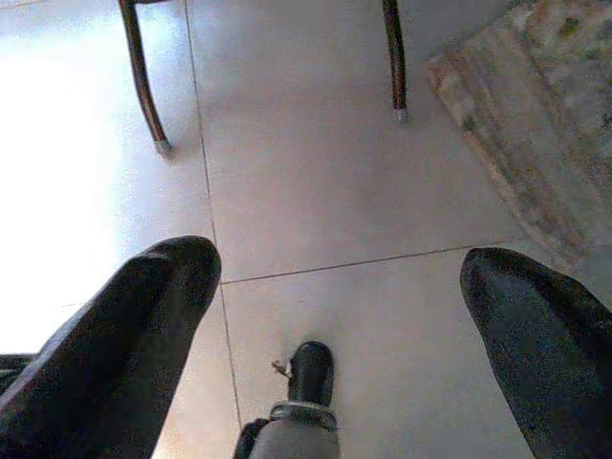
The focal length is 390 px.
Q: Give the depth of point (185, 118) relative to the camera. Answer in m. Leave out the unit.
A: 0.67
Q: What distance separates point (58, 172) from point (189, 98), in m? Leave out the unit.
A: 0.27
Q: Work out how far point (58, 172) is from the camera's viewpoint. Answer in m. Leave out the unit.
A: 0.69
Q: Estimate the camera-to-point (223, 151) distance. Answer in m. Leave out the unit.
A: 0.66
